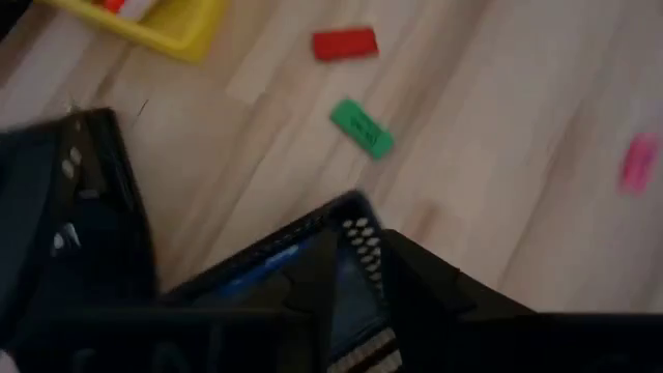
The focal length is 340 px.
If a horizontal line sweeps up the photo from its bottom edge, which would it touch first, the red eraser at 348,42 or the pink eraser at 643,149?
The pink eraser.

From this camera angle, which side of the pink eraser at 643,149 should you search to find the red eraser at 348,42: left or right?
Left.

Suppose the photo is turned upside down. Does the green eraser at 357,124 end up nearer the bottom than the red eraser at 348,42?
No.

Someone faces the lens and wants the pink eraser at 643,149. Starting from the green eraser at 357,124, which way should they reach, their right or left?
Left.

